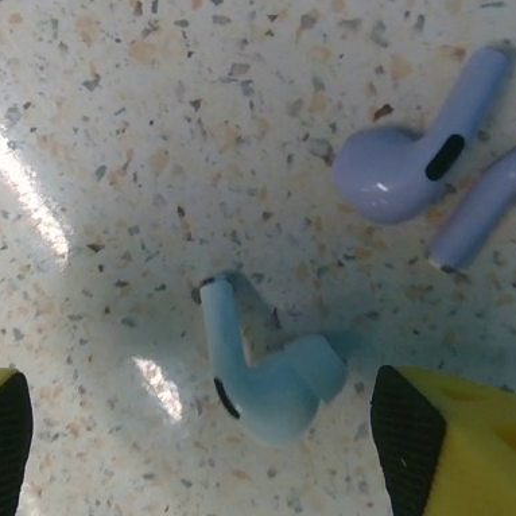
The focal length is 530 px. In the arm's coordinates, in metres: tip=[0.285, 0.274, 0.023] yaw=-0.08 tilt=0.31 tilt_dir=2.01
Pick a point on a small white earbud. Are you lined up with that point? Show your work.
Small white earbud: pixel (274, 398)
Spot straight below the gripper: (207, 371)
Offset right in the picture ≈ 0.012 m
Offset up in the picture ≈ -0.004 m
Picture right, in the arm's axes = (cos(yaw), sin(yaw)) = (cos(-0.08), sin(-0.08)) = (0.997, -0.080)
Picture up, in the arm's axes = (-sin(yaw), cos(yaw)) = (0.080, 0.997)
Move = offset right * picture right + offset up * picture up = 0.012 * (0.997, -0.080) + (-0.004) * (0.080, 0.997) = (0.012, -0.005) m
Target = tip + move = (0.285, 0.274) + (0.012, -0.005) = (0.297, 0.269) m
Distance to move = sqrt(0.012^2 + (-0.005)^2) = 0.013 m
Lined up (within 0.02 m)? 0.013 < 0.02, so yes
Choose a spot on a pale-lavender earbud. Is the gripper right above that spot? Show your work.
Pale-lavender earbud: pixel (390, 171)
Spot straight below the gripper: (207, 371)
Offset right in the picture ≈ 0.030 m
Offset up in the picture ≈ 0.040 m
Picture right, in the arm's axes = (cos(yaw), sin(yaw)) = (cos(-0.08), sin(-0.08)) = (0.997, -0.080)
Picture up, in the arm's axes = (-sin(yaw), cos(yaw)) = (0.080, 0.997)
Move = offset right * picture right + offset up * picture up = 0.030 * (0.997, -0.080) + 0.040 * (0.080, 0.997) = (0.033, 0.037) m
Target = tip + move = (0.285, 0.274) + (0.033, 0.037) = (0.318, 0.311) m
Distance to move = sqrt(0.033^2 + 0.037^2) = 0.050 m
Lined up (within 0.02 m)? 0.050 >= 0.02, so no
